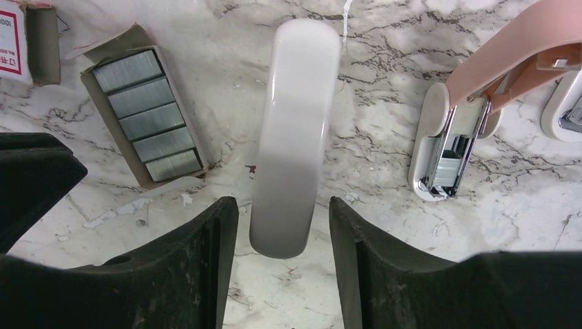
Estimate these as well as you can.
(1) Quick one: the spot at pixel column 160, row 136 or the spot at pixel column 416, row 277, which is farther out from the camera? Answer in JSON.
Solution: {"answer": "spot at pixel column 160, row 136"}
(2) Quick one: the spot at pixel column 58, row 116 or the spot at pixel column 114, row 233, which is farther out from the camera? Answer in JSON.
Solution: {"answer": "spot at pixel column 114, row 233"}
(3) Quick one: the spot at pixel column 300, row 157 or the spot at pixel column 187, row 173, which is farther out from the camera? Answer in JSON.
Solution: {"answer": "spot at pixel column 187, row 173"}
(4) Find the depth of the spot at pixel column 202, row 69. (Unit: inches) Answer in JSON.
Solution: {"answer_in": 6.1}
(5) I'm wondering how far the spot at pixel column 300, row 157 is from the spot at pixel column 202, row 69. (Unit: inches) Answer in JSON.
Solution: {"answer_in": 3.0}
